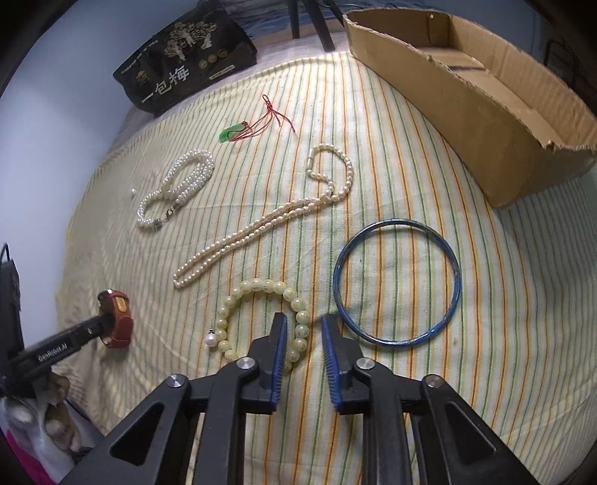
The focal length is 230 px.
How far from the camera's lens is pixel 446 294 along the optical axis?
103 millimetres

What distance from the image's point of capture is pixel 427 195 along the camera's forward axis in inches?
4.76

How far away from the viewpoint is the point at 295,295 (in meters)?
0.128

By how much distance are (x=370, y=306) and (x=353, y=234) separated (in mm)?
42

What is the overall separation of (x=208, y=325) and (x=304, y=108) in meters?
0.197

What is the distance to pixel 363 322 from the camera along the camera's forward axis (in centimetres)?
11.3

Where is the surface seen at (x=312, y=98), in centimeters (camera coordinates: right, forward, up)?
(1.2, 18.0, 15.3)

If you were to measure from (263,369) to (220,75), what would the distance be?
41.5 cm

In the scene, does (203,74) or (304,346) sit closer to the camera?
(304,346)

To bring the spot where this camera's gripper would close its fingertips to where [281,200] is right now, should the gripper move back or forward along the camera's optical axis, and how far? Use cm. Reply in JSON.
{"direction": "forward", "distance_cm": 2.1}

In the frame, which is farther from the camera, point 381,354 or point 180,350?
point 180,350

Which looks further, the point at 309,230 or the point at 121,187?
the point at 121,187

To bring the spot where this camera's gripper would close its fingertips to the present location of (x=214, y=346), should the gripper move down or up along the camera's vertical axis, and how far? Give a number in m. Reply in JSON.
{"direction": "down", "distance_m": 0.020}

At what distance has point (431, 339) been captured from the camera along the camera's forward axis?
0.099 metres

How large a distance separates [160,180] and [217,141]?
0.269 feet

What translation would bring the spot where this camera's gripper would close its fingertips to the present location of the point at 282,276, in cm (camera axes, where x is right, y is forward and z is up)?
(-1.2, 0.5, 2.6)

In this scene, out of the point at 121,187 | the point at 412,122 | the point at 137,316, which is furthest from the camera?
the point at 121,187

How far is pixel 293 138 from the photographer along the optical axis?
167 mm

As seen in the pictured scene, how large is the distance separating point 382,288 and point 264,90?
0.246m

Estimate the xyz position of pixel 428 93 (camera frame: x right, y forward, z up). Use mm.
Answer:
(86, 106, 111)

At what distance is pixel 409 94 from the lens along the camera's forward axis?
0.440 feet

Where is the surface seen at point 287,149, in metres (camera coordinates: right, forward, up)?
(-0.010, 0.165, 0.086)

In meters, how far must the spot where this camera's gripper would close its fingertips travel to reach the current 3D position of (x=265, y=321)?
0.022

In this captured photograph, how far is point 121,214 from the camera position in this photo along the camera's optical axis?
227 millimetres

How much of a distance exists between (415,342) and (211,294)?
129mm

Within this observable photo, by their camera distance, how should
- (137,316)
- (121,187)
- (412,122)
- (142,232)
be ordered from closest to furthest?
(412,122)
(137,316)
(142,232)
(121,187)

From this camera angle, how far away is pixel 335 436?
3.79 inches
